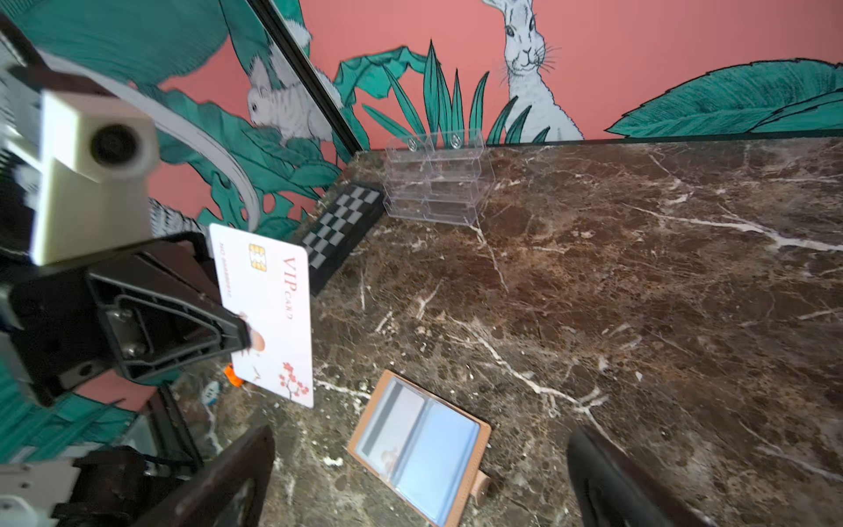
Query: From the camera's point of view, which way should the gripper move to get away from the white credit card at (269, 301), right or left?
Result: right
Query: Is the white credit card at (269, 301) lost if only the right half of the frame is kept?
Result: yes
